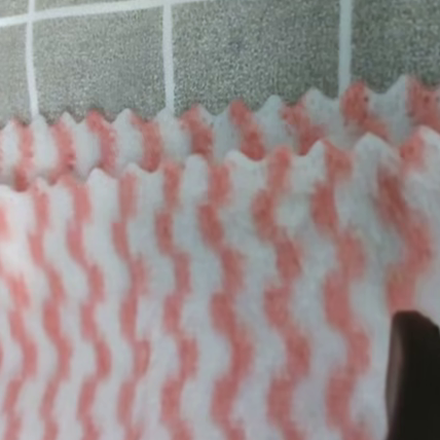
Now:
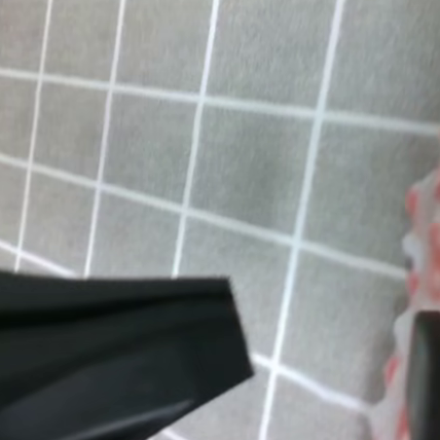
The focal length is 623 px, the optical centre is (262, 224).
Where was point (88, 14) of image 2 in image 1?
out of view
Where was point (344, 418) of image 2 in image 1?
out of view
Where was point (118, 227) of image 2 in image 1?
out of view
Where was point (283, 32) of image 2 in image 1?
out of view
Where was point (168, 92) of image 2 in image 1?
out of view
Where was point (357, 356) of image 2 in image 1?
out of view
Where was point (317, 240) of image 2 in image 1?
out of view
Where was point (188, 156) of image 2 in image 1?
out of view
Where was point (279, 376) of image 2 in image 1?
out of view
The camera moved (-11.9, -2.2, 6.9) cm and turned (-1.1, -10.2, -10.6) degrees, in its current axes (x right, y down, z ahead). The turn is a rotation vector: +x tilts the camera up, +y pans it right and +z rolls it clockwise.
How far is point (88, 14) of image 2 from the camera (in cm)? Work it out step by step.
In image 1: out of view, so can't triangulate
Depth by eye ≈ 25.0 cm
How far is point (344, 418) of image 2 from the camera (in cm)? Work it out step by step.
In image 1: out of view, so can't triangulate
Depth by eye ≈ 17.8 cm
